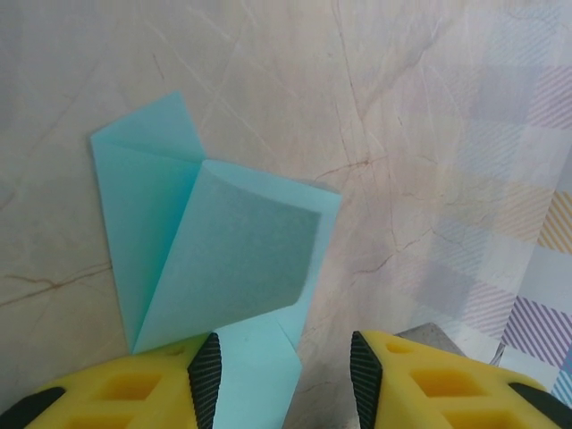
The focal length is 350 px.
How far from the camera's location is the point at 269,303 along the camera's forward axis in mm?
102

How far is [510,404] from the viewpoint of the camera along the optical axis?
5.7 cm

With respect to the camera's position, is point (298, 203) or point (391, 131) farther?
point (391, 131)

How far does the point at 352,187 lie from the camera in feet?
0.39

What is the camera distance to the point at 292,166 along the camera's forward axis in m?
0.10

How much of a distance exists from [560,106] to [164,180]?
402mm

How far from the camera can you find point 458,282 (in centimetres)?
25.4

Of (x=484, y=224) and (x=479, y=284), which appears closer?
(x=484, y=224)

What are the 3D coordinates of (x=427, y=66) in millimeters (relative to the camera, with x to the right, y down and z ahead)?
(55, -56, 131)

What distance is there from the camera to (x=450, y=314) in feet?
0.86

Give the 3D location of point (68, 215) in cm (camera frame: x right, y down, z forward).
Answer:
(-3.7, 0.0, 6.0)

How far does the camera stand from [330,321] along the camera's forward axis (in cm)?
13.6

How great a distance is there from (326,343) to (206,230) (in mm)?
84

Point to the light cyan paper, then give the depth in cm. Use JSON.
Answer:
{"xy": [214, 258], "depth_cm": 8.3}

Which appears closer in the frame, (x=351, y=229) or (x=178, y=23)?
(x=178, y=23)

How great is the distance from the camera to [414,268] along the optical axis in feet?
0.60

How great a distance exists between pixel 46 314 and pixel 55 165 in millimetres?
27
